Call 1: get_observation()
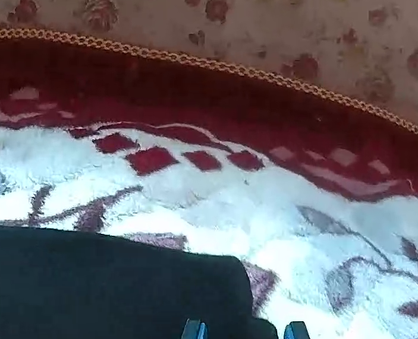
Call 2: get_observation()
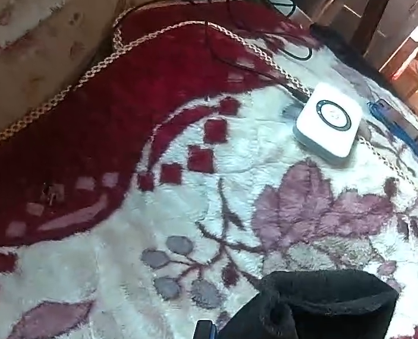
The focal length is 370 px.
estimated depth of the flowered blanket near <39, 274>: 232 millimeters.
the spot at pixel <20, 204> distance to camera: 280 millimeters.
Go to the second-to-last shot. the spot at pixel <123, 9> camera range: 293 millimeters.
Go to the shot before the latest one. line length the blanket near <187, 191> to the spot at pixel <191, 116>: 91 millimeters.
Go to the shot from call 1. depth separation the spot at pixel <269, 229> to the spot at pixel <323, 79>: 125 millimeters.
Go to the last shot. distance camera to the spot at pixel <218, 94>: 372 millimeters.
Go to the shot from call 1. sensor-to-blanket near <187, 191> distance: 203 millimeters.
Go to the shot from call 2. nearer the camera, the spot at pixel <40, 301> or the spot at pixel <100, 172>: The spot at pixel <40, 301>.
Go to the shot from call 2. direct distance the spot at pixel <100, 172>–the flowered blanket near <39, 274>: 133 millimeters.
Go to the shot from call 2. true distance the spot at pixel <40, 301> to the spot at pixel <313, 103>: 306 millimeters.
